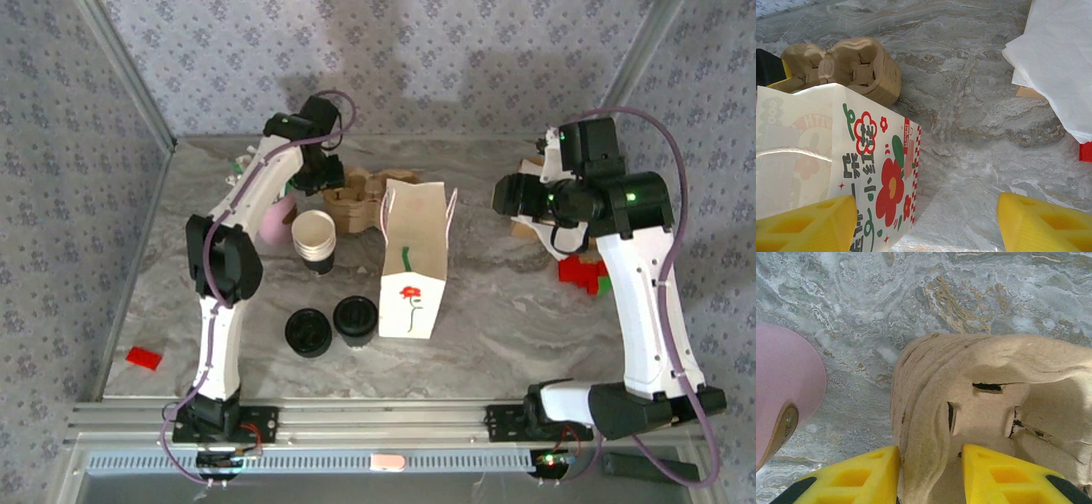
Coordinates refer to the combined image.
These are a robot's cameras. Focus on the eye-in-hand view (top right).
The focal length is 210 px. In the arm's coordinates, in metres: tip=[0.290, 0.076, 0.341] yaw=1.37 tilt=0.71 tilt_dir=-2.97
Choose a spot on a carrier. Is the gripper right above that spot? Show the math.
Carrier: pixel (861, 65)
Going straight down, the gripper lands at: (976, 177)
Offset right in the picture ≈ -0.196 m
Offset up in the picture ≈ 0.215 m
Picture right, in the arm's axes = (cos(yaw), sin(yaw)) = (cos(1.37), sin(1.37)) = (0.199, 0.980)
Picture up, in the arm's axes = (-sin(yaw), cos(yaw)) = (-0.980, 0.199)
Move = offset right × picture right + offset up × picture up = -0.196 × (0.199, 0.980) + 0.215 × (-0.980, 0.199) = (-0.250, -0.149) m
Target = tip + move = (0.290, 0.076) + (-0.250, -0.149) = (0.040, -0.073) m
Distance to move = √((-0.250)² + (-0.149)²) = 0.291 m
Lined up (within 0.02 m)? 0.291 ≥ 0.02, so no
